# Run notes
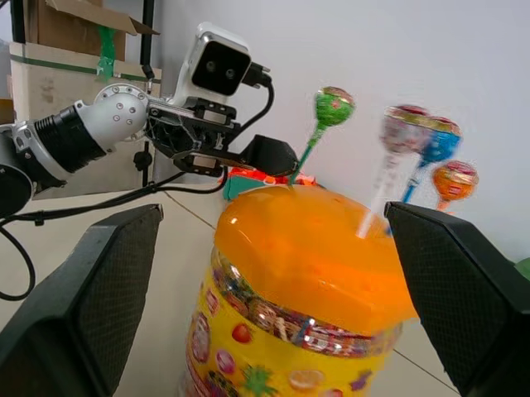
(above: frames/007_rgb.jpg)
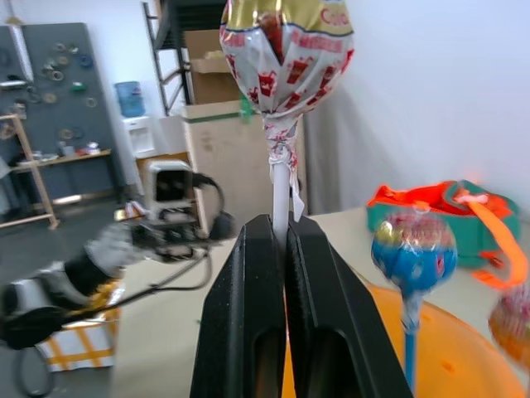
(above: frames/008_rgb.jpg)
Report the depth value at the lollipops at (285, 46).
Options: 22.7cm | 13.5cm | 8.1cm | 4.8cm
8.1cm
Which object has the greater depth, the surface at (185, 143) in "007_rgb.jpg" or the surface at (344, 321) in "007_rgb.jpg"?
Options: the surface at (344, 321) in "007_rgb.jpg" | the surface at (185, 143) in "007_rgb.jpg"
the surface at (185, 143) in "007_rgb.jpg"
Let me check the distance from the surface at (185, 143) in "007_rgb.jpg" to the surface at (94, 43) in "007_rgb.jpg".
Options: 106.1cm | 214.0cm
106.1cm
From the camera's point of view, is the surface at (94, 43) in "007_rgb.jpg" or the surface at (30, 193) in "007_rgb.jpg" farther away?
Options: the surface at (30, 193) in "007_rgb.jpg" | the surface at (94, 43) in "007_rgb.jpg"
the surface at (94, 43) in "007_rgb.jpg"
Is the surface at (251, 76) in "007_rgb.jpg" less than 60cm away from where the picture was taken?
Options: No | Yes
Yes
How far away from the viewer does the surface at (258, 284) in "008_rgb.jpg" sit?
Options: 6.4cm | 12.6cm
6.4cm
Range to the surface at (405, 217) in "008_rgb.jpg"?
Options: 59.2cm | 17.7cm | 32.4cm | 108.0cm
17.7cm
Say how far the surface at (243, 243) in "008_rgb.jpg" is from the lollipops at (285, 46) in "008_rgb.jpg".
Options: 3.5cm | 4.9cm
4.9cm
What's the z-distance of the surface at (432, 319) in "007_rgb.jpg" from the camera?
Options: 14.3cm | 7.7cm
7.7cm
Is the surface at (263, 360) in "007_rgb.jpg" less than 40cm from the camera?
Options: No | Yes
Yes
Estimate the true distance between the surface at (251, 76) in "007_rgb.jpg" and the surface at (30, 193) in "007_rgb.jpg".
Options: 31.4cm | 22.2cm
22.2cm
